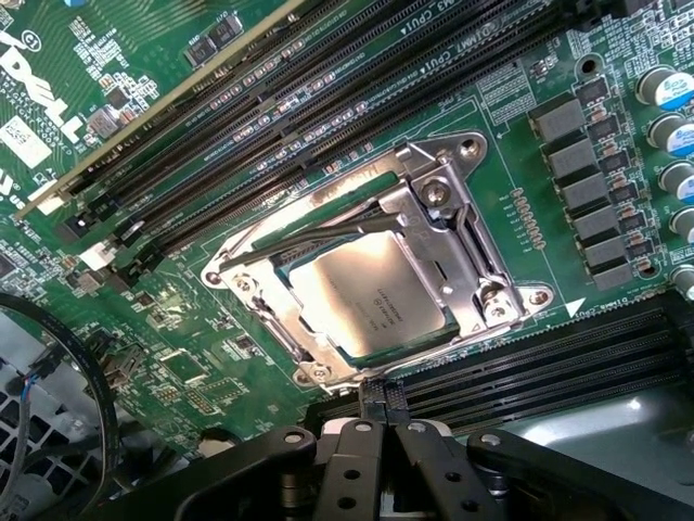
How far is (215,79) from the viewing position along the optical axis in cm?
11.1

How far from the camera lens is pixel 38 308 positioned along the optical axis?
0.152 meters

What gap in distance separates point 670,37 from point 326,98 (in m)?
0.080

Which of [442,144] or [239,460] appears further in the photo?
[442,144]

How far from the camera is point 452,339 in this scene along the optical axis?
144 mm

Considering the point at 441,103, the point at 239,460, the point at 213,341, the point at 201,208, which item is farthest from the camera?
the point at 213,341

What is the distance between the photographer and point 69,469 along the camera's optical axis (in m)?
0.233

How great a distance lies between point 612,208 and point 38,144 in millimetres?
167

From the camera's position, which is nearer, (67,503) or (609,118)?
(609,118)

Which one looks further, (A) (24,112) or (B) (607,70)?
(A) (24,112)

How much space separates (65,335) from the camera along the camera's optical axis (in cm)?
15.2

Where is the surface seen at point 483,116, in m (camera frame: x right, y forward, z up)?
(0.035, 0.109, 0.038)

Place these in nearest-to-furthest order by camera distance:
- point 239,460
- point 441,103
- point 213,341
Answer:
point 239,460 < point 441,103 < point 213,341

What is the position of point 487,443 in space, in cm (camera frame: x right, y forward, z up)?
(3.2, 9.5, -4.0)

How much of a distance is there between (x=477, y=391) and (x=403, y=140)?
0.099 meters

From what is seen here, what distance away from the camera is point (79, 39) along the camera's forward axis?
11.1 centimetres

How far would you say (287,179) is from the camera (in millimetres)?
123

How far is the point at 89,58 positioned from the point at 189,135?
31mm

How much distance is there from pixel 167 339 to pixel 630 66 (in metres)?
0.174

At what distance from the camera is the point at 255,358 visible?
171mm

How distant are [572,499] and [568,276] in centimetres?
7.4

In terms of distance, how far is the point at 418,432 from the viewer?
4.18 inches

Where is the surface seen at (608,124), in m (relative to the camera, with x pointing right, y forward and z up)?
(0.066, 0.106, 0.035)
